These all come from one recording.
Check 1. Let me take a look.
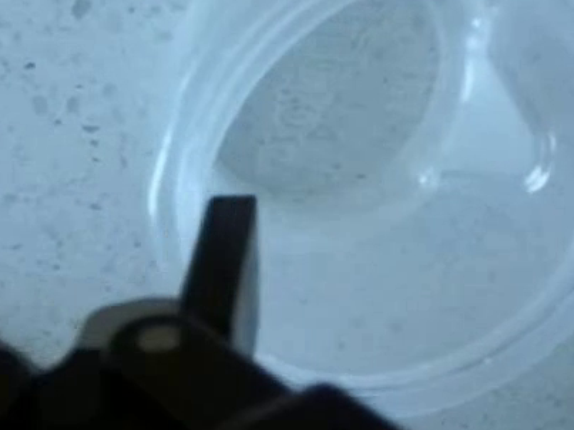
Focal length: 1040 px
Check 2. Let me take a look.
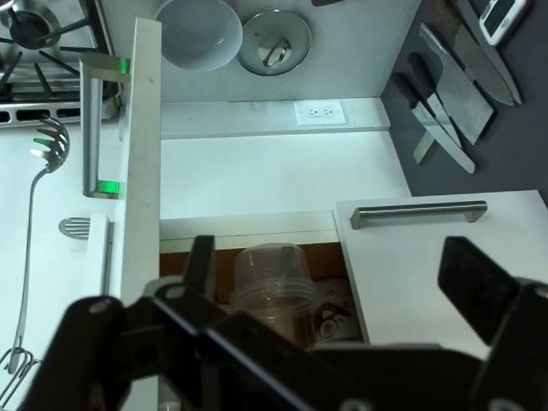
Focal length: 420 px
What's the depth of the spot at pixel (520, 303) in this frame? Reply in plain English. Around 4.4 inches.
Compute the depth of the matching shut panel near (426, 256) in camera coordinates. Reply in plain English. About 21.9 inches.
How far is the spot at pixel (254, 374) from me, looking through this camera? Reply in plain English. Approximately 3.2 inches.
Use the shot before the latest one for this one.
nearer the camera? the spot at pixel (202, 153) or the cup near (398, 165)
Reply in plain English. The spot at pixel (202, 153) is closer to the camera.
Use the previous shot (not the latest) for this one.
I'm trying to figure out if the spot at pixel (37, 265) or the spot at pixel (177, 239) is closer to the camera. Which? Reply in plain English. Pretty sure it's the spot at pixel (177, 239).
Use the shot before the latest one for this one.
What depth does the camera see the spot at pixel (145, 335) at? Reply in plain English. Close to 4.6 inches.
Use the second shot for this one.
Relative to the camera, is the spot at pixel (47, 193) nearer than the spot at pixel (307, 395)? no
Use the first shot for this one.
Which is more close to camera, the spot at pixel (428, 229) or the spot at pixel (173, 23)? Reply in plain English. The spot at pixel (173, 23) is the nearer one.
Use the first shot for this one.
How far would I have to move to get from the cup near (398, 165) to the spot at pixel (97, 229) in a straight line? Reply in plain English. approx 3.5 inches
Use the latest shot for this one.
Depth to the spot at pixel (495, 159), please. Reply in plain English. I'd estimate 28.4 inches.
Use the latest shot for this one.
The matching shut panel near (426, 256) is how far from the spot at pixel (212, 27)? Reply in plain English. It's about 25.0 inches.
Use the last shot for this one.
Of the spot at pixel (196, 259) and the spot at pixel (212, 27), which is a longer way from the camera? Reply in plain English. Farther: the spot at pixel (212, 27)
